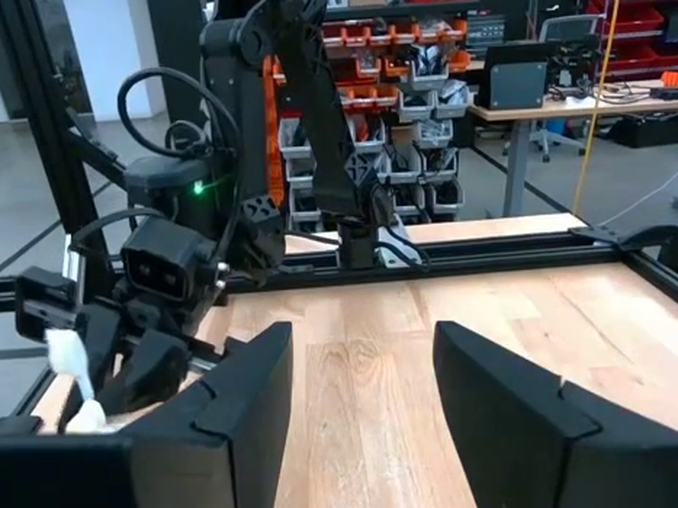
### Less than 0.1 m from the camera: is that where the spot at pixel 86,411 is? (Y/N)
N

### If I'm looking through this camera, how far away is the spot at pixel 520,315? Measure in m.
0.6 m

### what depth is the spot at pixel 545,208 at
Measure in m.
3.0 m

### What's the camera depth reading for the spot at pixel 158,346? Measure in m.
0.3 m

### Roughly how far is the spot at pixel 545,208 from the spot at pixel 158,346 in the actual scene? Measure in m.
3.0 m

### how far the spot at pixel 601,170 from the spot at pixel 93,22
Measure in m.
4.7 m

